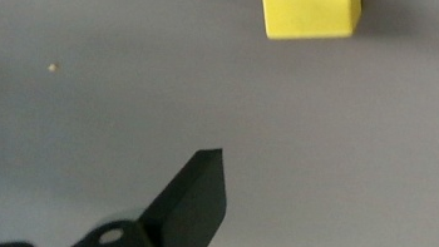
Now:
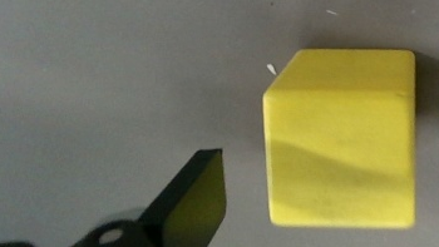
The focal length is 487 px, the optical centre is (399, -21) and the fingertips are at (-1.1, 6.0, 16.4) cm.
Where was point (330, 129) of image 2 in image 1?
out of view
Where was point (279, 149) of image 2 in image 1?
out of view
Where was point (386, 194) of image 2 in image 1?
[335, 15]
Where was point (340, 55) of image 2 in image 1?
out of view
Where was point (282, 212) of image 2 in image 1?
[273, 28]
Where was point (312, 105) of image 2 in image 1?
out of view
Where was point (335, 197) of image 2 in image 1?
[305, 18]
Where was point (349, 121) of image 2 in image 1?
out of view
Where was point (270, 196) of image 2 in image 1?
[266, 19]
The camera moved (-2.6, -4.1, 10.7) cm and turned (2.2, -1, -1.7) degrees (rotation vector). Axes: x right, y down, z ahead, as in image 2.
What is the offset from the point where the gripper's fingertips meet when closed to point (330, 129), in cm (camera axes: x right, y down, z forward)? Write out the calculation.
Same point in image 1: out of view, so can't triangulate
Depth ≈ 15.3 cm
Right of the camera = (x - centre x) * depth / focal length = (330 - 399) * 15.3 / 487 = -2.2 cm
Down from the camera = (y - centre y) * depth / focal length = (129 - (-21)) * 15.3 / 487 = 4.7 cm
From the fingertips = (right, down, depth) - fingertips = (-2.2, 4.7, 15.3) - (-1.1, 6.0, 16.4) = (-1.1, -1.3, -1.1) cm
Between the fingers? maybe
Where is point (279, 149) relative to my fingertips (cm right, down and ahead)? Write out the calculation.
Same point in image 1: out of view, so can't triangulate
Depth ≈ 15.5 cm
Right of the camera = (x - centre x) * depth / focal length = (279 - 399) * 15.5 / 487 = -3.8 cm
Down from the camera = (y - centre y) * depth / focal length = (149 - (-21)) * 15.5 / 487 = 5.4 cm
From the fingertips = (right, down, depth) - fingertips = (-3.8, 5.4, 15.5) - (-1.1, 6.0, 16.4) = (-2.7, -0.6, -0.9) cm
Between the fingers? maybe
